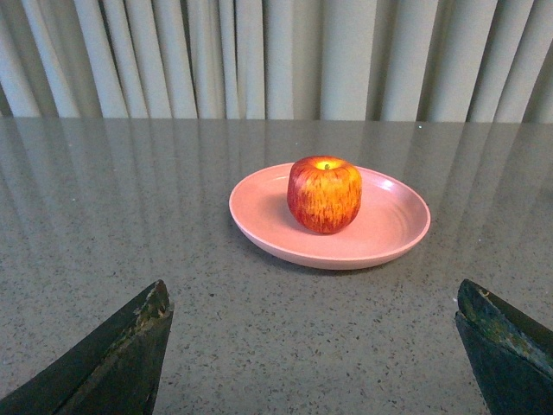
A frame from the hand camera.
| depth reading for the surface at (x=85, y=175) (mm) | 460 |
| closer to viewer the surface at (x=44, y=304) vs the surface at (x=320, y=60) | surface at (x=44, y=304) |
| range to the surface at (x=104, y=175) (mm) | 460 |
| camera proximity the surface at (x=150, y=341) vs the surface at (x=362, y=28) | surface at (x=150, y=341) |
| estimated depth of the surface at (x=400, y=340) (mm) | 232 |
